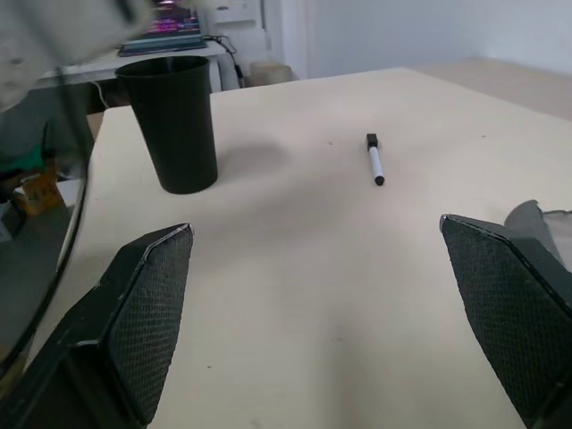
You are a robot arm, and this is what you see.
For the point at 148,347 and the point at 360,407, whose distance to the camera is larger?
The point at 360,407.

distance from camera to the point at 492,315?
About 7.7 cm.

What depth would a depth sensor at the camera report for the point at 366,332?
About 19.5 cm.

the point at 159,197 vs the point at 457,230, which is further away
The point at 159,197.

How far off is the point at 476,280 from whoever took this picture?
About 8.4 cm.

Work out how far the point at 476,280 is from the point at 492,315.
About 0.9 cm.

